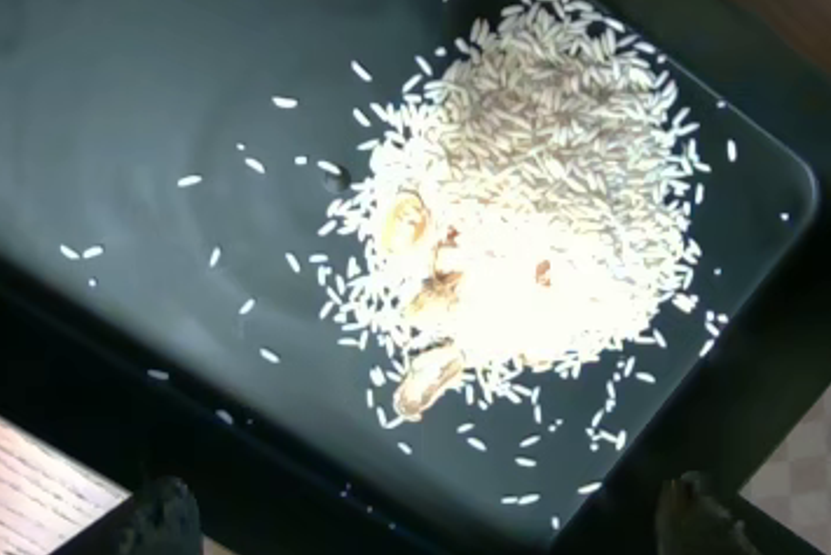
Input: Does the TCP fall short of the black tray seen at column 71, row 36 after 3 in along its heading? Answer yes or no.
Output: yes
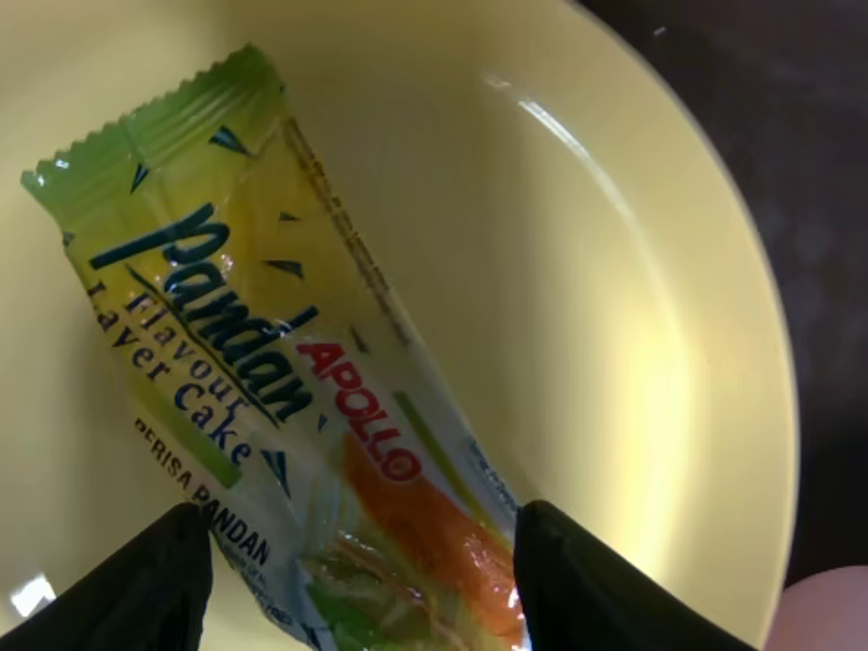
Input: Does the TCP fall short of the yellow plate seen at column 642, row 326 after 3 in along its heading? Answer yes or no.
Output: no
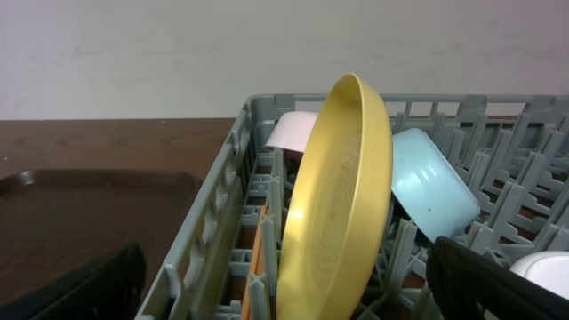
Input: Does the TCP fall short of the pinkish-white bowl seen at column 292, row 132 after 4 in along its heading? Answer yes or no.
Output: yes
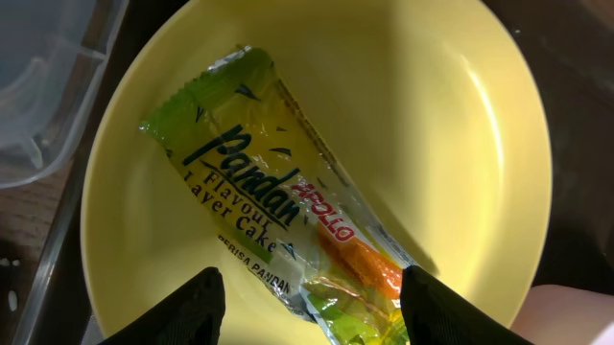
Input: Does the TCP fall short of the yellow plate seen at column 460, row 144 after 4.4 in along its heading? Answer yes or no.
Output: no
